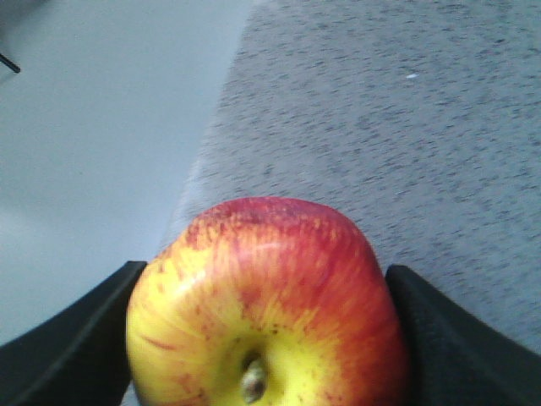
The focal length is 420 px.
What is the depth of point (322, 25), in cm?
32.0
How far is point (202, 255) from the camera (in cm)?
8.8
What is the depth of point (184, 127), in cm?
126.0
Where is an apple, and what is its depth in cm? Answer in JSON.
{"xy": [265, 308], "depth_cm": 8.5}
